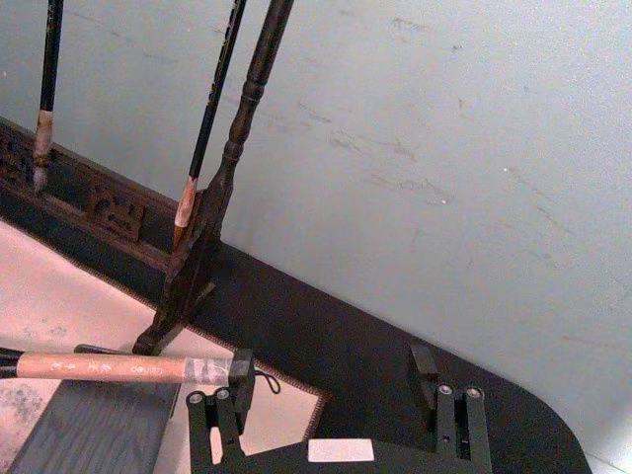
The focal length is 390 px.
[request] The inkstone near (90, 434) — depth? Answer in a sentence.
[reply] Its depth is about 0.187 meters.
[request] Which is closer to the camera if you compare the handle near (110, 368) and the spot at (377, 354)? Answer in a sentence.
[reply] The handle near (110, 368) sits closer.
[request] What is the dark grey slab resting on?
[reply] The dark grey slab is on the pale mat.
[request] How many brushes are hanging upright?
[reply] Two
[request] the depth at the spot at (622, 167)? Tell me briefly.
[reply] 0.342 meters or so.
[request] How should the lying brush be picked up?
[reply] Gently, by its rigid shaft
